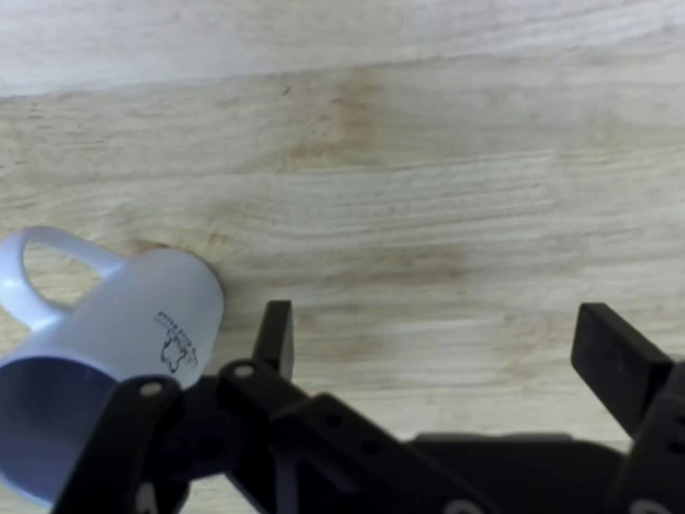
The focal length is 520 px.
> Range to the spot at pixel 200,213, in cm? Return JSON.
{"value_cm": 31.0}
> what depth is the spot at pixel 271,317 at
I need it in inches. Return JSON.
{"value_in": 5.7}
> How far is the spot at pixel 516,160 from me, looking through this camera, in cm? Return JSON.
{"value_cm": 29.0}
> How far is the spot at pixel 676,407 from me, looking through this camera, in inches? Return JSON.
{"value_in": 3.8}
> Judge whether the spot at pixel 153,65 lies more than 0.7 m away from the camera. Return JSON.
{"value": false}
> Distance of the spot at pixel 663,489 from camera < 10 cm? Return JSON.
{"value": true}
